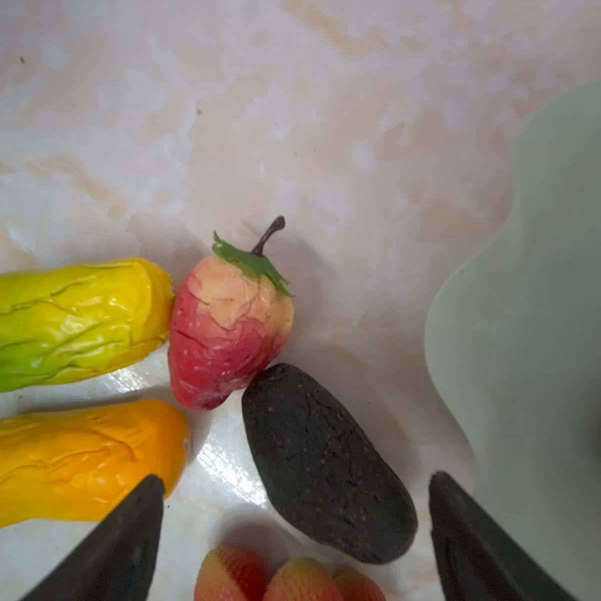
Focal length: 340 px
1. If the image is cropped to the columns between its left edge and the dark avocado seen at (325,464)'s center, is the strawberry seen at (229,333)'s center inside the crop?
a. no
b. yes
b. yes
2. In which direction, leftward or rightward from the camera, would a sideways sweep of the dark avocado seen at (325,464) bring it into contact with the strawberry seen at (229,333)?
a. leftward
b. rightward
a. leftward
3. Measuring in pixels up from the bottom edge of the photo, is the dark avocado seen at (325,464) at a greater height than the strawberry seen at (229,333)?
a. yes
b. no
b. no
